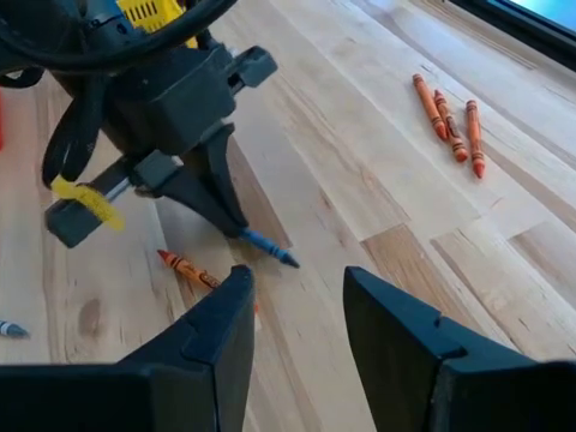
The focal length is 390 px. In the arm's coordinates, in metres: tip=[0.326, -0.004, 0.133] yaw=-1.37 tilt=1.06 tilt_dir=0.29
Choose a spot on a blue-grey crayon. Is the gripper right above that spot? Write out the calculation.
Blue-grey crayon: at (251, 235)
Where the gripper would land: (327, 411)
Offset right in the image ≈ -0.045 m
Offset up in the image ≈ 0.118 m
Image right, in the arm's axes = (cos(yaw), sin(yaw)) = (cos(-1.37), sin(-1.37)) = (0.199, -0.980)
Image up, in the arm's axes = (-sin(yaw), cos(yaw)) = (0.980, 0.199)
Move = offset right * image right + offset up * image up = -0.045 * (0.199, -0.980) + 0.118 * (0.980, 0.199) = (0.107, 0.068) m
Target = tip + move = (0.326, -0.004) + (0.107, 0.068) = (0.433, 0.064) m
Distance to move = sqrt(0.107^2 + 0.068^2) = 0.127 m
Lined up (within 0.02 m)? 0.127 >= 0.02, so no
